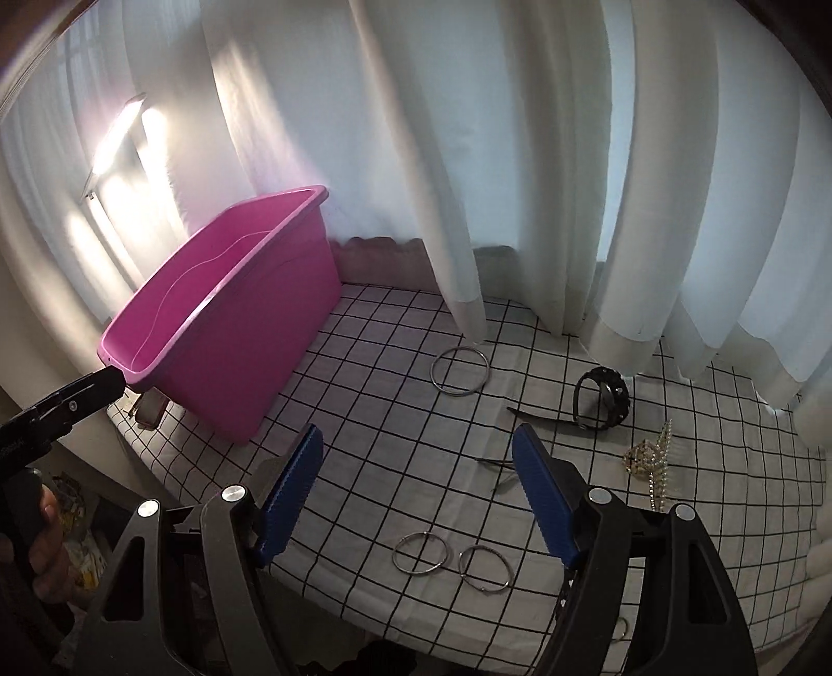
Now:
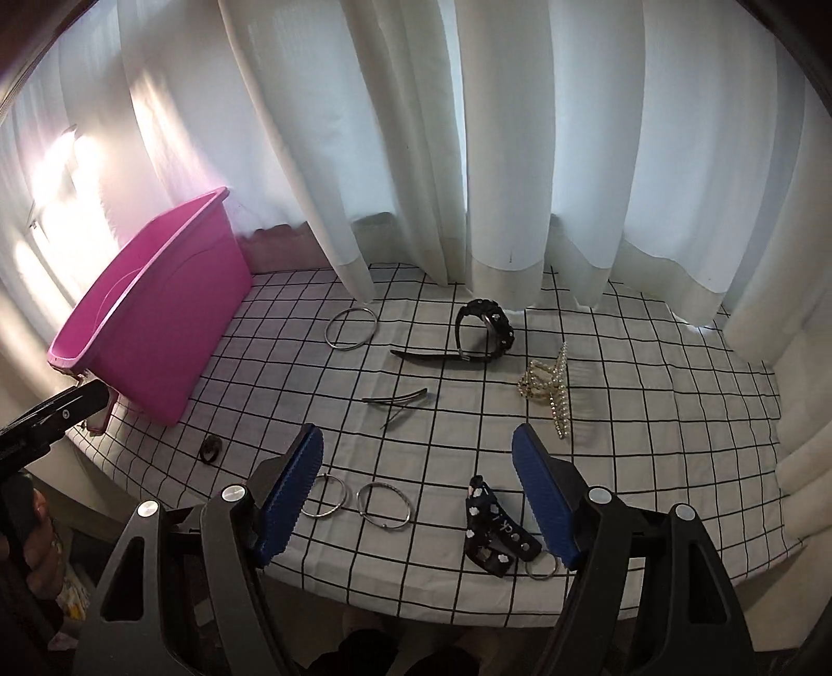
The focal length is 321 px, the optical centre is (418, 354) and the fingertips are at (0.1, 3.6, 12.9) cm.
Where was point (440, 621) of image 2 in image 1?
[515, 673]
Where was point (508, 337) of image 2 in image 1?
[625, 411]
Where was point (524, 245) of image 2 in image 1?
[652, 314]
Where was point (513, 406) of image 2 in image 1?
[617, 480]
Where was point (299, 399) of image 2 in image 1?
[401, 444]
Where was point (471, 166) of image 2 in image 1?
[623, 220]
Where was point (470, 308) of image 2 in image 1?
[593, 374]
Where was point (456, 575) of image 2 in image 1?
[540, 636]
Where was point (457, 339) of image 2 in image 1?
[574, 404]
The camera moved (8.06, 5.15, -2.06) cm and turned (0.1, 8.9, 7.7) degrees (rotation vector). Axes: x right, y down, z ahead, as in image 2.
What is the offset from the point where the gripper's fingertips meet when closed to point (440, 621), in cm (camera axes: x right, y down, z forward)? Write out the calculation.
Match in image 1: (515, 673)
Lens distortion: too large to triangulate
Depth ≈ 20.4 cm
Right of the camera ≈ 1.9 cm
Down from the camera ≈ 22.9 cm
From the fingertips = (right, down, depth) - fingertips = (1.9, 22.9, 20.4) - (0.1, 3.6, 12.9) = (1.8, 19.3, 7.5) cm
Would closing now pinch that exact spot? no
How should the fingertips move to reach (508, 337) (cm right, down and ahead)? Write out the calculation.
Match in image 1: (625, 411)
Lens distortion: too large to triangulate
Depth ≈ 32.9 cm
Right of the camera ≈ 9.6 cm
Down from the camera ≈ -1.8 cm
From the fingertips = (right, down, depth) - fingertips = (9.6, -1.8, 32.9) - (0.1, 3.6, 12.9) = (9.5, -5.4, 20.0) cm
Would closing now pinch that exact spot? no
